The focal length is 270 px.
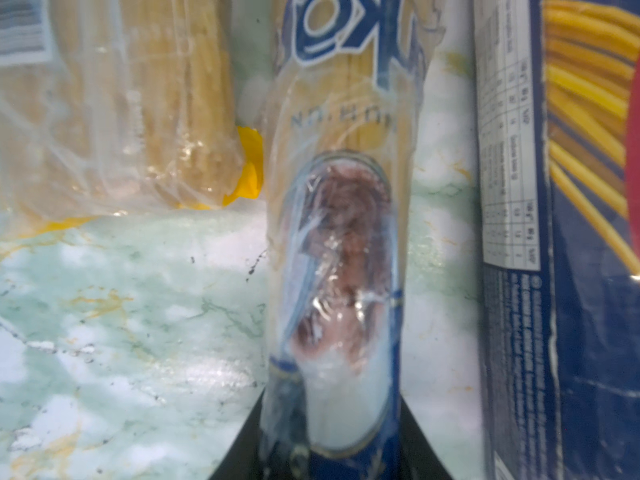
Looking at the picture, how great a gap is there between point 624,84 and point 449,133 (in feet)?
0.158

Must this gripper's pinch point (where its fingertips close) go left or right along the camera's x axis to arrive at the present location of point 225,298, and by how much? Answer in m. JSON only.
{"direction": "left", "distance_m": 0.039}

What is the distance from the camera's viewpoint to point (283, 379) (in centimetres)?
5.9

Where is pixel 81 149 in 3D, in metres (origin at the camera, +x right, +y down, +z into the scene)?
(-0.063, -0.023, 0.071)

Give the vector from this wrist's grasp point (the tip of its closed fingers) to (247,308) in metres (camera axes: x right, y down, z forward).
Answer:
(-0.030, -0.022, 0.014)

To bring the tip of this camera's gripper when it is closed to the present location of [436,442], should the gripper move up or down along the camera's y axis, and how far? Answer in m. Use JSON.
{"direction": "down", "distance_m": 0.032}

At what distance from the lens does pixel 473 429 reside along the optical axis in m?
0.114

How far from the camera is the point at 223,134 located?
74 millimetres

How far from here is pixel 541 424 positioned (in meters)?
0.084

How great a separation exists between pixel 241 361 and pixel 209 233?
0.050 metres

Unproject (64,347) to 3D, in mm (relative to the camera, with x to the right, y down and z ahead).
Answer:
(-100, 40, 109)

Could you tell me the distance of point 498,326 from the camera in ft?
0.315

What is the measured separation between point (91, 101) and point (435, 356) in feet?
0.460

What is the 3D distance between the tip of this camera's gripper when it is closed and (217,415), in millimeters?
49

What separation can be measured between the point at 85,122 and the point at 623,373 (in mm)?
158

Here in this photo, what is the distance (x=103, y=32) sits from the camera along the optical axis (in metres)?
0.069

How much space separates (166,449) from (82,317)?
60mm

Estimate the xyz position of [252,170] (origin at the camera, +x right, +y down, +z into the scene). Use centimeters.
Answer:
(-2.1, -2.1, 8.5)

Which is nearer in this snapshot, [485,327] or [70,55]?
[70,55]

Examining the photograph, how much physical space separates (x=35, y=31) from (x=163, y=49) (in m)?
0.033

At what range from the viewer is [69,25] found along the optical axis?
0.069 metres

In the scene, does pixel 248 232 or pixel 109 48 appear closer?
pixel 109 48

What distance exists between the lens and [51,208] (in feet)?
0.257

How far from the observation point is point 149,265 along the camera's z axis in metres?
0.108
